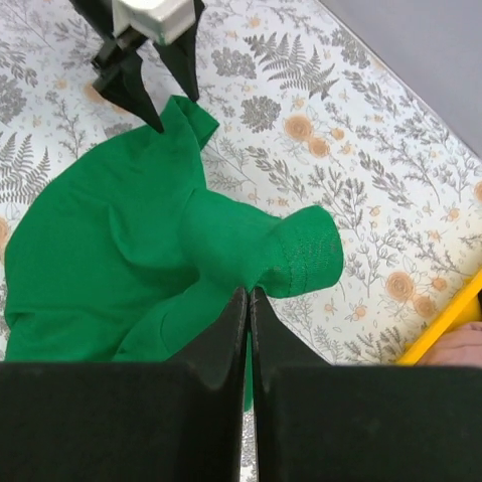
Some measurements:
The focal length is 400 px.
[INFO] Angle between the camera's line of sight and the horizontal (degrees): 74
